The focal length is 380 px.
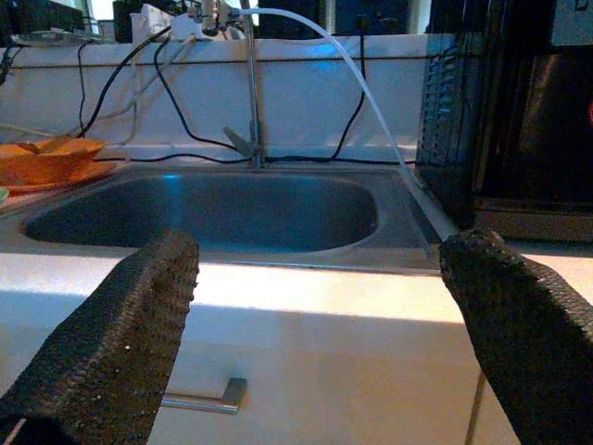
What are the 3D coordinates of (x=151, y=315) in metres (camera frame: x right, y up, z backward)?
(-0.026, -0.018, -0.068)

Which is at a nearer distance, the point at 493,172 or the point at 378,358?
the point at 378,358

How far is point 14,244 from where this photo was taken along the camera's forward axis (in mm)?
371

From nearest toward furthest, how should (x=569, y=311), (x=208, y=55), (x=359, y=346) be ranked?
(x=569, y=311)
(x=359, y=346)
(x=208, y=55)

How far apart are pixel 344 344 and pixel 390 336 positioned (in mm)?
33

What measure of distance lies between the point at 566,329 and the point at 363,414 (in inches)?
10.24

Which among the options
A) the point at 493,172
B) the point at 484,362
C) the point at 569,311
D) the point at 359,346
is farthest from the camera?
the point at 493,172

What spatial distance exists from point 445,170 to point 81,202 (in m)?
0.509

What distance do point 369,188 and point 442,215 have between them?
148 mm

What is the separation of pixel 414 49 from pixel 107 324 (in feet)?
2.221

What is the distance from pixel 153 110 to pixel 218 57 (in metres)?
0.173

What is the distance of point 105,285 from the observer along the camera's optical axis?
71 mm

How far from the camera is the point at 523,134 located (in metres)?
0.350

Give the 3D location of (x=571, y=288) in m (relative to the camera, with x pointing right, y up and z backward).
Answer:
(0.051, -0.013, -0.068)

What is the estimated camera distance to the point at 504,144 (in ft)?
1.139

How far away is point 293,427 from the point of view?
30.2 centimetres

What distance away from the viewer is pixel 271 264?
31.9cm

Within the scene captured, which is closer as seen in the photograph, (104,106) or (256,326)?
(256,326)

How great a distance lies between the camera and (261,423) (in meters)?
0.305

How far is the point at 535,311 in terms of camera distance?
69 mm

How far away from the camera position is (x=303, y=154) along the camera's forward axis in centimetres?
72.4

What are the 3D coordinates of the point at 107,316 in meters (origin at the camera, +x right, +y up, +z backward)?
(-0.031, -0.016, -0.062)

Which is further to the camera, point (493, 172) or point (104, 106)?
point (104, 106)
